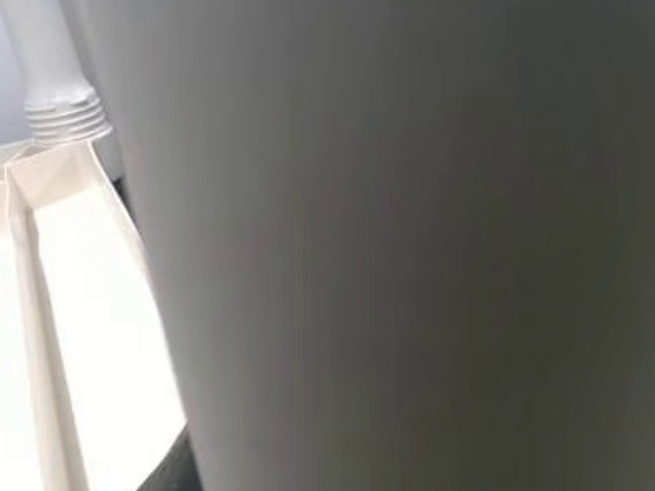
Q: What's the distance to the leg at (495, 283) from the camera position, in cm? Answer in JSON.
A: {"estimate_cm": 4.7}
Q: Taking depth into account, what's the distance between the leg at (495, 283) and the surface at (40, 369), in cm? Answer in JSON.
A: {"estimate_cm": 29.5}
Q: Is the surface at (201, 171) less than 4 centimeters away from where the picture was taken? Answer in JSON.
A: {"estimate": false}
